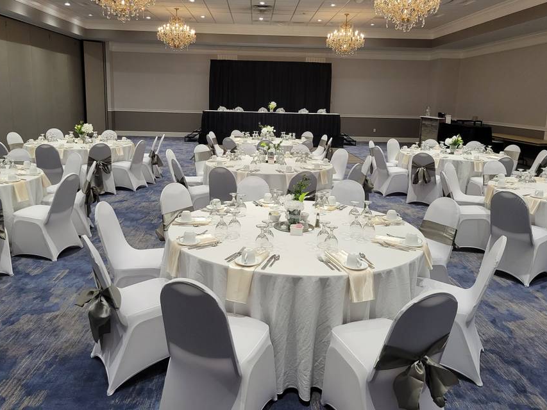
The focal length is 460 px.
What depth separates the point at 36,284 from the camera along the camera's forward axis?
14.6 ft

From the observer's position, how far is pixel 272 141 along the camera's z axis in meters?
9.56

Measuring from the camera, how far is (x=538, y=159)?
878cm

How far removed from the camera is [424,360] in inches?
86.7

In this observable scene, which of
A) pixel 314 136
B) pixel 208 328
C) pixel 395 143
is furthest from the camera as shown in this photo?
pixel 314 136

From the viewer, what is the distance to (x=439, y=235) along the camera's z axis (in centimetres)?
389

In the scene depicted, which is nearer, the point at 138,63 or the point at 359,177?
the point at 359,177

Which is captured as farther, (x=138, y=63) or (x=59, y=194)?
(x=138, y=63)

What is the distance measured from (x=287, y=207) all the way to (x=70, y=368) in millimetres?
1878

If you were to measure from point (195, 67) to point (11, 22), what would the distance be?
693 centimetres

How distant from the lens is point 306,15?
13498 mm

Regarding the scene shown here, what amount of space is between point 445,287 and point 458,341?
41 centimetres

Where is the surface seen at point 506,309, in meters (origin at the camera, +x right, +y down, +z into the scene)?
(2.15, 0.97, 4.24)

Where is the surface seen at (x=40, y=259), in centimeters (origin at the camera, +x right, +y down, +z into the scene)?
(-255, 59, 510)

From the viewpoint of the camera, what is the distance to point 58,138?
9.48 metres

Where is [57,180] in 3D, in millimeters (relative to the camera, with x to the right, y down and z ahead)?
(-3414, -391, 7337)

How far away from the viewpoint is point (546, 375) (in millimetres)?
3240

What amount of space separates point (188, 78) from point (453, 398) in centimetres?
1663

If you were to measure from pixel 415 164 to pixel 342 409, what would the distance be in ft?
20.1

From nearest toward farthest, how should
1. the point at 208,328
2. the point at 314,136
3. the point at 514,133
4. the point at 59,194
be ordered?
1. the point at 208,328
2. the point at 59,194
3. the point at 514,133
4. the point at 314,136

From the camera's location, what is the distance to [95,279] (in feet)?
9.59

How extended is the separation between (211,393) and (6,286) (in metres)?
3.00
